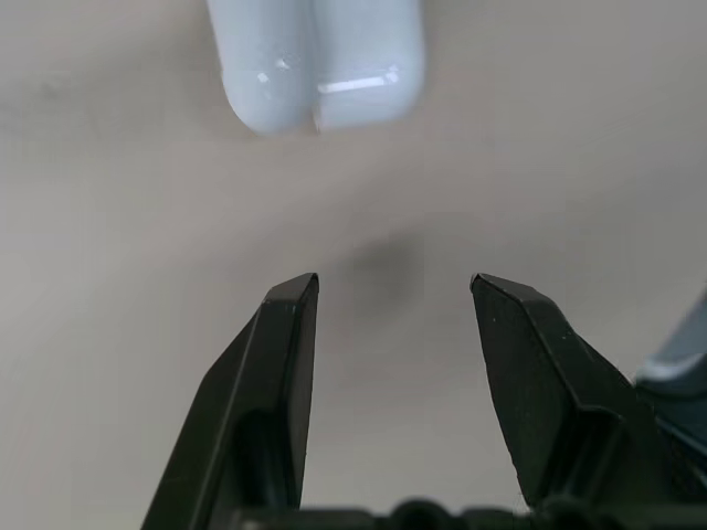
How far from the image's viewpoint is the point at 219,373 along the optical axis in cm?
6.8

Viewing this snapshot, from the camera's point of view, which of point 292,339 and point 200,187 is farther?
point 200,187

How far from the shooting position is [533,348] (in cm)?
7.1

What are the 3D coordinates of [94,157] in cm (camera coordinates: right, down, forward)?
(-6.3, -2.7, 10.6)

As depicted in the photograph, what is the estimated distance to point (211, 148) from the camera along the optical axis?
0.354 ft

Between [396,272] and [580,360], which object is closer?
[580,360]

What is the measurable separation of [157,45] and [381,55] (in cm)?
5.3

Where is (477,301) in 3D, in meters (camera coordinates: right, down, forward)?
(0.030, 0.008, 0.104)

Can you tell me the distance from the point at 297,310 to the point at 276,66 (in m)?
0.048

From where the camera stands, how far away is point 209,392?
0.066m

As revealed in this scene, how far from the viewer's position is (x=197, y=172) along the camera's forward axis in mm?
109

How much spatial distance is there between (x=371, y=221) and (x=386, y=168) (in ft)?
0.049

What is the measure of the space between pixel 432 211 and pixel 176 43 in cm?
7.7

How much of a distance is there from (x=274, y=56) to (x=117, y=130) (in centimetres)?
4.7

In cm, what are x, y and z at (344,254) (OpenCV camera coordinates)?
(-0.3, -0.4, 11.9)

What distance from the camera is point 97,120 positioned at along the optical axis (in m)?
0.104

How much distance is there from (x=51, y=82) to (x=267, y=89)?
0.185 feet

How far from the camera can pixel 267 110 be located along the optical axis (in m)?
0.089

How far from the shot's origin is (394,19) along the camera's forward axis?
93 millimetres

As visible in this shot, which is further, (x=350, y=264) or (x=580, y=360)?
(x=350, y=264)

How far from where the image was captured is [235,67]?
8.5 centimetres
